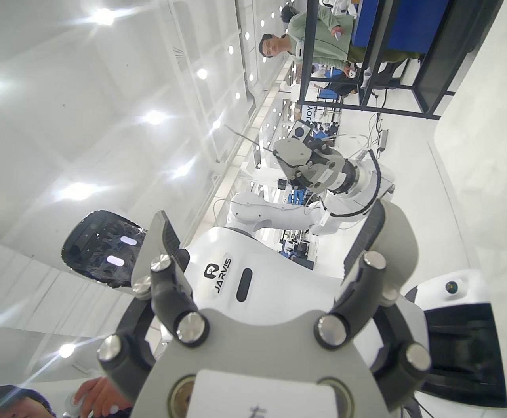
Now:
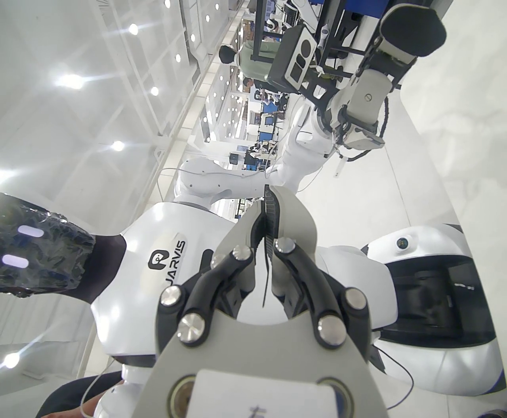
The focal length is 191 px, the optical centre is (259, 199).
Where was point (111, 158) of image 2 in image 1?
[176, 181]
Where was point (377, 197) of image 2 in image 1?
[435, 234]
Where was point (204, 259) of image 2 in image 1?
[244, 275]
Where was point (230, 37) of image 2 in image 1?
[284, 74]
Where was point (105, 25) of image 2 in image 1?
[180, 71]
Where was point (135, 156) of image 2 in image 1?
[195, 179]
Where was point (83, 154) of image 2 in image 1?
[155, 176]
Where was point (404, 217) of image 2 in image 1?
[465, 259]
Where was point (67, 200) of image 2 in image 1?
[138, 213]
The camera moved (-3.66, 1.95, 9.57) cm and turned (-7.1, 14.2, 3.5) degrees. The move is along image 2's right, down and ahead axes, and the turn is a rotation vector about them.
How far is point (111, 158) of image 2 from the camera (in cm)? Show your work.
Same point in image 1: (176, 181)
Lens distortion: too large to triangulate
Depth by eye ≈ 405.0 cm
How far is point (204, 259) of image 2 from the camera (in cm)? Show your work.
Same point in image 1: (244, 275)
Lens distortion: small
Without the rotation = (244, 275) rotated by (7.1, -14.2, -3.5) degrees = (200, 254)
Shift in y = 254 − 259 = -5 px, too small to triangulate
Depth by eye ≈ 32.0 cm
